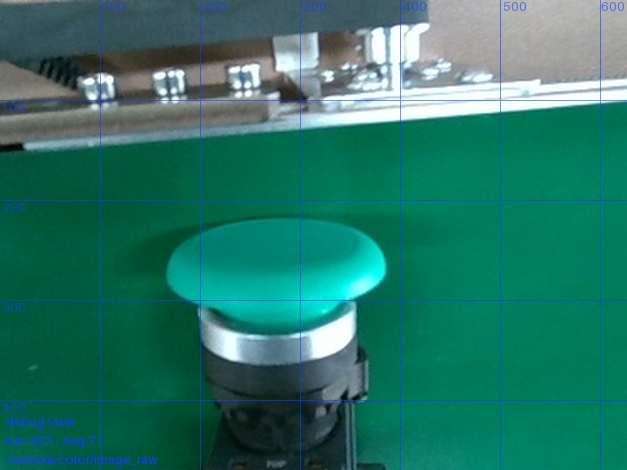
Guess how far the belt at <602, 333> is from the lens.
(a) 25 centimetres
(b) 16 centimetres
(b)
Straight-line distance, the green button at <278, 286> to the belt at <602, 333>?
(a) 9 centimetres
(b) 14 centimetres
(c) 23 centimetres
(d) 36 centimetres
(a)
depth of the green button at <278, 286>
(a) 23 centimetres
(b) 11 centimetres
(b)
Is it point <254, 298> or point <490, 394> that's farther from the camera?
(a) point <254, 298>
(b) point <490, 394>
(b)
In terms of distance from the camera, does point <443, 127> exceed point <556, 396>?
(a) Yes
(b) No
(b)
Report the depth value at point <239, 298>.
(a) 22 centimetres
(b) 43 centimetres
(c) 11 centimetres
(c)
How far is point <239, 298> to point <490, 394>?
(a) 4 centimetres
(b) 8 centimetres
(b)
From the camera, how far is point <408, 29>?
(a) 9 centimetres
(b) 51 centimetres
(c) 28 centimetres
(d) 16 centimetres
(d)
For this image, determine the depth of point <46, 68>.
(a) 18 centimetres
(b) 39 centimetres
(a)
